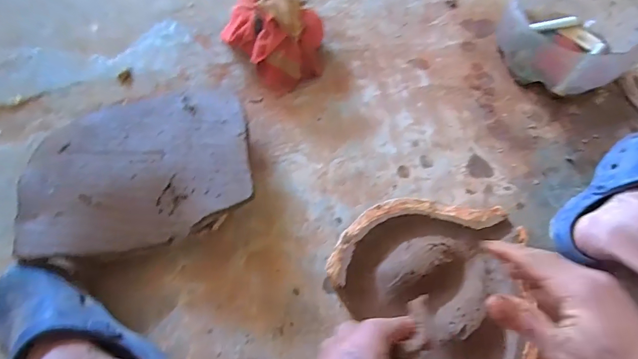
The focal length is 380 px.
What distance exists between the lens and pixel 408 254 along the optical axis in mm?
508

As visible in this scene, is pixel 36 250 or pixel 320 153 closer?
pixel 36 250

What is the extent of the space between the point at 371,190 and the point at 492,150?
230mm

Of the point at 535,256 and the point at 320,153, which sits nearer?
the point at 535,256

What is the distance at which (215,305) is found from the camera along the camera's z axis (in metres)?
0.559

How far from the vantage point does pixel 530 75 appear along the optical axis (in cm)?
65.5

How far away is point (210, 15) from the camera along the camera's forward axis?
2.676ft

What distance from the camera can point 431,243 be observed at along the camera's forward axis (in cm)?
51.7

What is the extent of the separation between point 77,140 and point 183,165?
0.573 feet

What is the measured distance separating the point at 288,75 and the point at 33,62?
0.495 metres

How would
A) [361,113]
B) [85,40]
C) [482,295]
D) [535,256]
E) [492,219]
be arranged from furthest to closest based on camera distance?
1. [85,40]
2. [361,113]
3. [492,219]
4. [482,295]
5. [535,256]

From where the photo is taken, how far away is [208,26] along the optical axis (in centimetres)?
80.3

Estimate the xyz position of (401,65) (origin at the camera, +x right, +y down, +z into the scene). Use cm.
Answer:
(16.4, -22.4, 73.6)

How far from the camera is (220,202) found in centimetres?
54.3

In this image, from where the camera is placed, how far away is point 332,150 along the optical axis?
0.657 meters

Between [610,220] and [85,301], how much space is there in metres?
0.687

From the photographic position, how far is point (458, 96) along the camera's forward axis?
702 millimetres

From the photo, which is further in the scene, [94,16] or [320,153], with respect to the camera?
[94,16]

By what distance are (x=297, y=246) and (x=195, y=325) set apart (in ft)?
0.564

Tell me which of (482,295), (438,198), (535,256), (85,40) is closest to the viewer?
(535,256)

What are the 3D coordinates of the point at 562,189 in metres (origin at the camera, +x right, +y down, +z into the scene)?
(0.412, 0.016, 0.613)

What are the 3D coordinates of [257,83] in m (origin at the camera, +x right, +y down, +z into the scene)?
(-0.115, -0.183, 0.740)

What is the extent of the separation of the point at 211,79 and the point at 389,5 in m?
0.408
